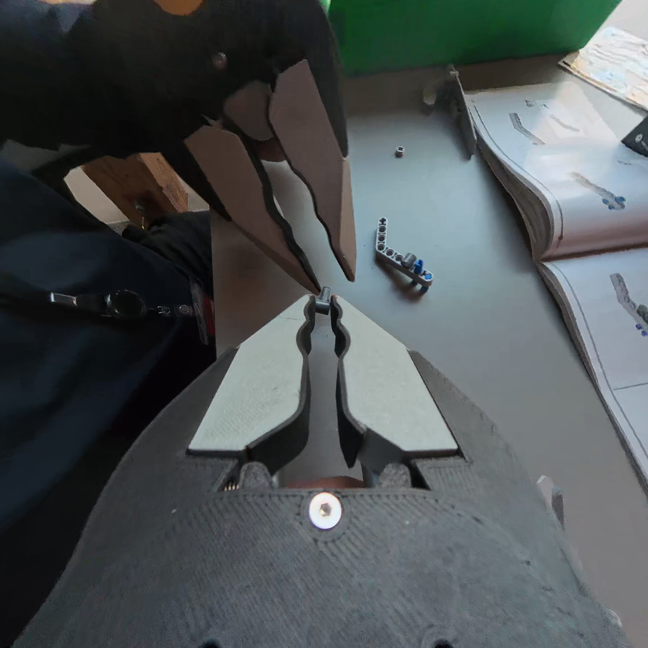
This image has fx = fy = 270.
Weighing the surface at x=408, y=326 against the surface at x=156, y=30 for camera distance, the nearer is the surface at x=156, y=30.
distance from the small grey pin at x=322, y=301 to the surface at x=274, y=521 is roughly 11cm
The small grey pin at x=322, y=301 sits 14cm from the camera.
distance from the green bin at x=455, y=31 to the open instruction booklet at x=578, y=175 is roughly 18cm
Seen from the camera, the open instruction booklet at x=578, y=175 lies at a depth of 21cm.
